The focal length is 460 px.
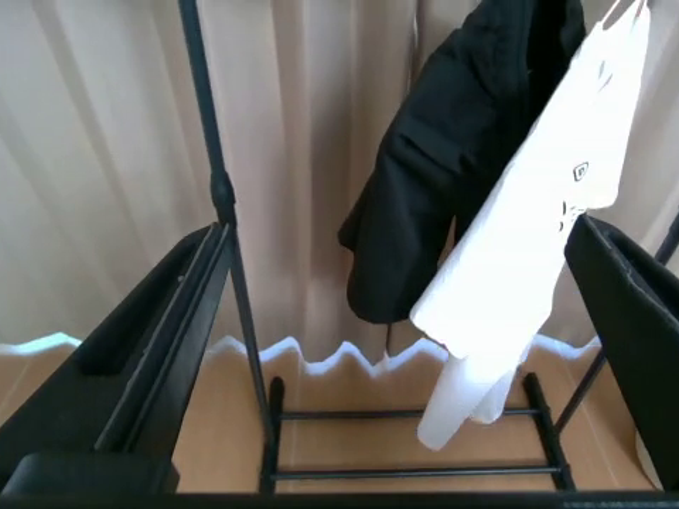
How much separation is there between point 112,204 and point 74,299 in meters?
0.404

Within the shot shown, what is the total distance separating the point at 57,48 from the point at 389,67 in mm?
640

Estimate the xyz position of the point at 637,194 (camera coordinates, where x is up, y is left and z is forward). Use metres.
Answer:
(0.135, -0.670, 0.984)

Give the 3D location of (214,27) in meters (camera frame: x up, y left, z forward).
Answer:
(0.399, 0.218, 0.815)

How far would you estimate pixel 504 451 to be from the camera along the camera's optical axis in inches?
47.89

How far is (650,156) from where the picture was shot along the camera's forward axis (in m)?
0.922

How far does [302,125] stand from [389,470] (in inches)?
34.92

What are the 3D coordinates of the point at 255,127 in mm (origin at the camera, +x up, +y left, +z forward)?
(260, 171, 951)

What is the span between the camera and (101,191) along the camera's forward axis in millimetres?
1137

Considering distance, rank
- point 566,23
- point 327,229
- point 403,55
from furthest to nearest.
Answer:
point 327,229
point 403,55
point 566,23

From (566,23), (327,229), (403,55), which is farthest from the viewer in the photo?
(327,229)

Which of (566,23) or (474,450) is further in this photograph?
(474,450)

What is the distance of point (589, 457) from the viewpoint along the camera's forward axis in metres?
1.181

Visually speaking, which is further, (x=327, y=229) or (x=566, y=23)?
(x=327, y=229)

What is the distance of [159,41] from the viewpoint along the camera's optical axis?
0.904 meters

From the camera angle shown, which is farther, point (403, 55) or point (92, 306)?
point (92, 306)

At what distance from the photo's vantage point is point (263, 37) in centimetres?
83.2

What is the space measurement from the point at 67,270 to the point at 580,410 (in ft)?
4.981

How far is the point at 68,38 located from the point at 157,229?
0.473 m

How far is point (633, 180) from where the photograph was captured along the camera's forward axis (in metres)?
0.963

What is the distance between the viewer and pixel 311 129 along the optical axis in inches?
37.32

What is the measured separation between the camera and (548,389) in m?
1.338

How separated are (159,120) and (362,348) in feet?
2.837
